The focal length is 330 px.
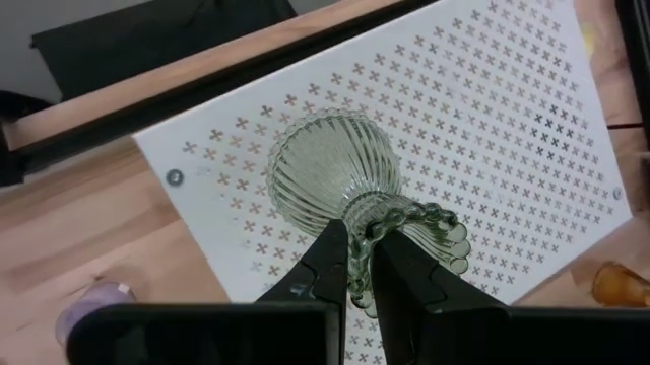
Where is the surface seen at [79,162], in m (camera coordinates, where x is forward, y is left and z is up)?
(0.302, 0.229, 0.021)

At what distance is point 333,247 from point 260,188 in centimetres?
12.0

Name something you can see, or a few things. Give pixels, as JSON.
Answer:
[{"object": "greenish ribbed glass cup", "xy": [330, 177]}]

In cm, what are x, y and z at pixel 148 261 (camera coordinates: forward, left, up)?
(32.7, 17.9, -7.6)

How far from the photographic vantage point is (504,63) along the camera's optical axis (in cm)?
23.4

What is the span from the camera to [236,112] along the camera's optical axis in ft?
0.61

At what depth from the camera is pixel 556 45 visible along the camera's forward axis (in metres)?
0.24

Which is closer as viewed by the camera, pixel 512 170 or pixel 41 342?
pixel 512 170

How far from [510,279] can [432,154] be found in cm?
12.2

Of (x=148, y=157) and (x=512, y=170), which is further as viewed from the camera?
(x=512, y=170)

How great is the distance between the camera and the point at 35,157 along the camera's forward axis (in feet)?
0.92

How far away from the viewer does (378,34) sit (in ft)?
0.67

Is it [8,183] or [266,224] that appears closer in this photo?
[266,224]

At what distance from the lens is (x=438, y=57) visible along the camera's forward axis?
8.61 inches

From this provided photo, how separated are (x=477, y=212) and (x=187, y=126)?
0.20 metres

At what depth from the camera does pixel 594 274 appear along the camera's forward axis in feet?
1.63

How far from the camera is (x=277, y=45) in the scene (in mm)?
333

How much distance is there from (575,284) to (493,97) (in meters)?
0.41
